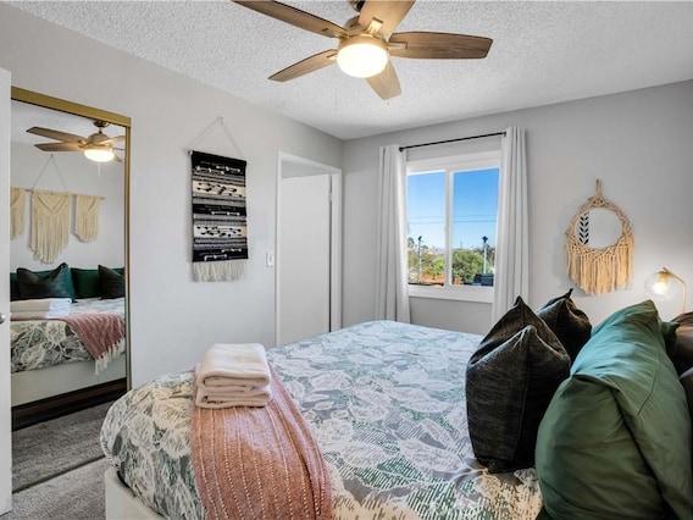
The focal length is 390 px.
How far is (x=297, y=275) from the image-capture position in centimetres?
439

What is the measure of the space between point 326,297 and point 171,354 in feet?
6.29

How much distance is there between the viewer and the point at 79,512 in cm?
191

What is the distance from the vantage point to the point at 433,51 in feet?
6.05

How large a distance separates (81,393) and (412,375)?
7.09ft

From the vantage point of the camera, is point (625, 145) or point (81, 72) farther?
point (625, 145)

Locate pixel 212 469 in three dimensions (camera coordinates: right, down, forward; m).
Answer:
(-0.36, 0.57, 1.08)

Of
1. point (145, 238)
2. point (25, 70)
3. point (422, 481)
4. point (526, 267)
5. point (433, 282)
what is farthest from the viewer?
point (433, 282)

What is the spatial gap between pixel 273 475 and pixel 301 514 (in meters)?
0.12

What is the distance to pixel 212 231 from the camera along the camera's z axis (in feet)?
10.2

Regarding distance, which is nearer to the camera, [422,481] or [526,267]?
[422,481]

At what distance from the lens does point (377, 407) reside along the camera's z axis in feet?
4.87

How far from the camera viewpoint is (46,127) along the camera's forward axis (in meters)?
2.30

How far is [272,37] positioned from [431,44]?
1.01 m

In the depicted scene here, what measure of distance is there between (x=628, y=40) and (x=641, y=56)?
273 millimetres

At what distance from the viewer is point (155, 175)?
2.76m

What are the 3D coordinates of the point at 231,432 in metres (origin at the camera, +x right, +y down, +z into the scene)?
(-0.34, 0.52, 1.19)

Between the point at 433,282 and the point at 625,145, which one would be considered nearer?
the point at 625,145

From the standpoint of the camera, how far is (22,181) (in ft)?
7.26

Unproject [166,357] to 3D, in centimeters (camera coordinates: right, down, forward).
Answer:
(-127, 69, 283)

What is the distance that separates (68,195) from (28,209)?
221mm

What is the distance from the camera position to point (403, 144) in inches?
159

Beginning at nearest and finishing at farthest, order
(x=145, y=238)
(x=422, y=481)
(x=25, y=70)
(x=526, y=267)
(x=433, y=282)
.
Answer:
(x=422, y=481) < (x=25, y=70) < (x=145, y=238) < (x=526, y=267) < (x=433, y=282)
